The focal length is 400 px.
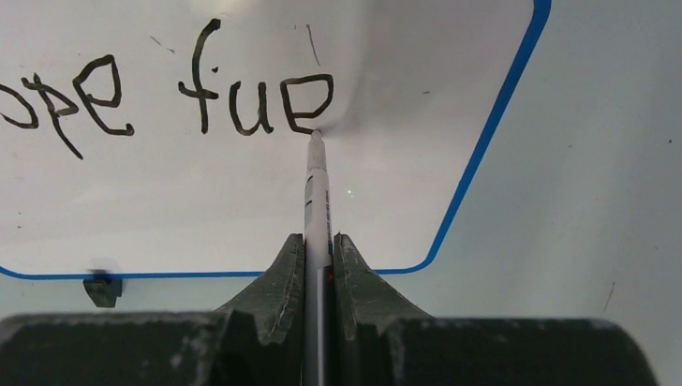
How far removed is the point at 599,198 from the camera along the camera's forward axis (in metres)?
0.329

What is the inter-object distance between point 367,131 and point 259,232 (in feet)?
0.333

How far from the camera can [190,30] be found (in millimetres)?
146

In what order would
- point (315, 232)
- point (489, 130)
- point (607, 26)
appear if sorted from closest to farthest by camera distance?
point (315, 232), point (489, 130), point (607, 26)

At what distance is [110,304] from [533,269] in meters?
0.325

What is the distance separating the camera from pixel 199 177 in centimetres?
20.6

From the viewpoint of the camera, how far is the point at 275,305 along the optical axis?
3.22 inches

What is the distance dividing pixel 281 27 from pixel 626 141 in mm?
310

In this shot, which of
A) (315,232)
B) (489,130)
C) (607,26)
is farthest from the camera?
(607,26)

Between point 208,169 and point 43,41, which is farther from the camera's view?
point 208,169

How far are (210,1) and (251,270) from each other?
19.0 centimetres

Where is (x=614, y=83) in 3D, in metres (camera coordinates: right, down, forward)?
(0.217, -0.087, 0.329)

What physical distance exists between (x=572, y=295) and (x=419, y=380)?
348mm

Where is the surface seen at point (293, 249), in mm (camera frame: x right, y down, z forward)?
(-15, 17, 123)

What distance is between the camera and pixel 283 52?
0.156 m

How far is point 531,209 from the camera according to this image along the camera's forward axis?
0.324 m

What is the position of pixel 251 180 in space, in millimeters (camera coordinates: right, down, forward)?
(-47, -7, 210)

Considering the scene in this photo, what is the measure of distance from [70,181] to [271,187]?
0.104 meters

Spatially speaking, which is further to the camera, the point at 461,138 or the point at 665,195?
the point at 665,195

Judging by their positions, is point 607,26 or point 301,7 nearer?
point 301,7

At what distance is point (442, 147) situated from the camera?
0.658 ft

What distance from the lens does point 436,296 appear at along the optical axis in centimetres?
31.8

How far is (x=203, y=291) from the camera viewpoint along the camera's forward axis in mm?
302
